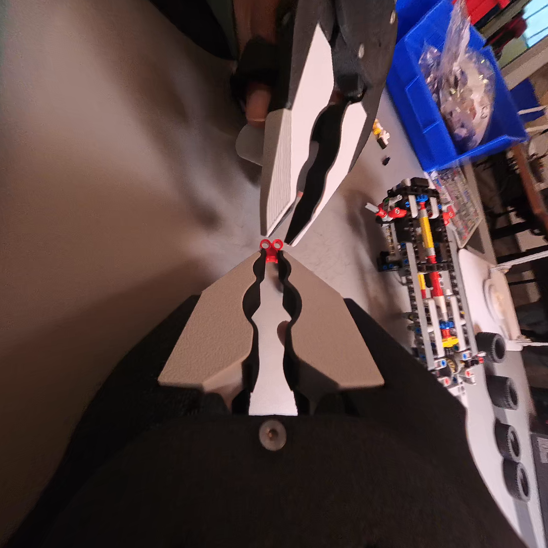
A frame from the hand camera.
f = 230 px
I'm wondering how far the surface at column 29, row 150 is from the surface at column 522, row 507. Answer in centimeters. Tell me briefly.
=> 63.1 cm
Compute the norm of the vector from the surface at column 312, row 374 to the surface at column 528, row 236. Answer in centimeters. Tell me briefly.
=> Close to 427.7 cm.
Tell me how far into the scene the surface at column 29, row 150 sits, measured from the camera. Answer in centimeters. Tell me briefly.
=> Looks like 12.0 cm.
Give me the range from the camera to the surface at column 336, row 317. Answer in centimeters. Tell me briefly.
=> Roughly 8.5 cm.
What's the distance from my viewpoint to the surface at column 429, row 304 in centimeters? Tell me briefly.
=> Roughly 21.6 cm.
Checking: how far is the surface at column 449, row 197 from my camera right now in centimeters? Tell me briefly.
=> About 43.7 cm from the camera.
How much distance separates the camera from the surface at column 312, row 374 in centimeters? Tell me briefly.
=> Its depth is about 6.8 cm.
